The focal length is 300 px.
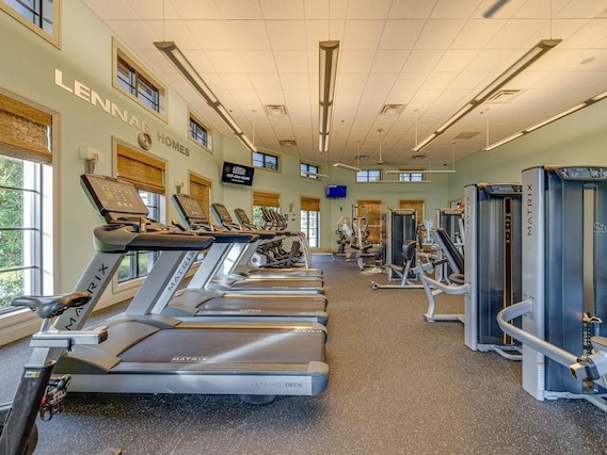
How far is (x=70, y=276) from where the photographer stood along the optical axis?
3.61 meters

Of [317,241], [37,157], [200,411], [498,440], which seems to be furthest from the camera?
[317,241]

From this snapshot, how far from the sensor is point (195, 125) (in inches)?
282

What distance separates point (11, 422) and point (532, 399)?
2.66 m

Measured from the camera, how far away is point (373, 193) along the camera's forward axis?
41.5 feet

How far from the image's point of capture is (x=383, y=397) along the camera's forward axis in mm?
1908

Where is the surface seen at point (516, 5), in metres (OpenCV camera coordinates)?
(2.49, -2.58, 3.39)

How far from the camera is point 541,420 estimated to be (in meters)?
1.65

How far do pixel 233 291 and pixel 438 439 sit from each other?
10.4 ft

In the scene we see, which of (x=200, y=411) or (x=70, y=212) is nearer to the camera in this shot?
(x=200, y=411)

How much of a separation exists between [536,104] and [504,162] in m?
3.15

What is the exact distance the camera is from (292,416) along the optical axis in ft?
5.70

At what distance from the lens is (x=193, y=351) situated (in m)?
2.11

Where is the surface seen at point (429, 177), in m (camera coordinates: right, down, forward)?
(5.44, -2.16, 12.69)

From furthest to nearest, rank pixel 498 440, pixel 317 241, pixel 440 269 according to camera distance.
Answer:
pixel 317 241
pixel 440 269
pixel 498 440

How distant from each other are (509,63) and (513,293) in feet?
13.2

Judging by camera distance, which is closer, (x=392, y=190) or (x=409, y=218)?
(x=409, y=218)

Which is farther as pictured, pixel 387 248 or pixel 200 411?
pixel 387 248

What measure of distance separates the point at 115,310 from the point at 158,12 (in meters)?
3.80

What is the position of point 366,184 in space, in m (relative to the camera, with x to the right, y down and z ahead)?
(2.69, -1.81, 12.61)

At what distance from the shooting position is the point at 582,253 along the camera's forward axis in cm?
181

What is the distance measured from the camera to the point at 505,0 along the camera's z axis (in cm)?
228

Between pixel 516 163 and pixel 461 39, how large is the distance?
592 centimetres
